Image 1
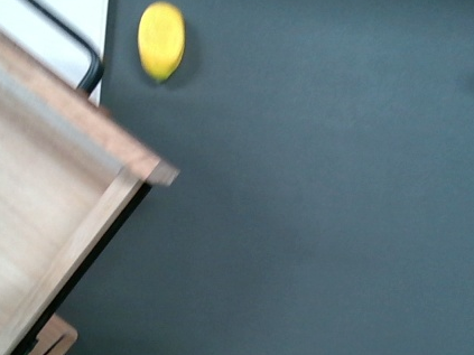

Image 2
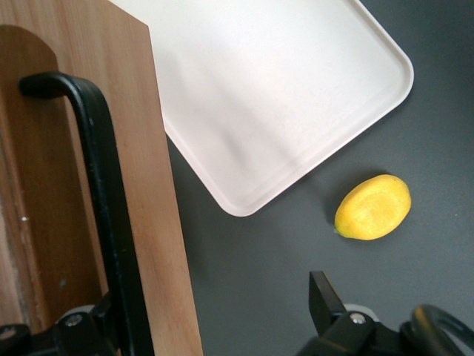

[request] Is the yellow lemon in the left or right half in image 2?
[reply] Right
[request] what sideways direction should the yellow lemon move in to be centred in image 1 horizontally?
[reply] Right
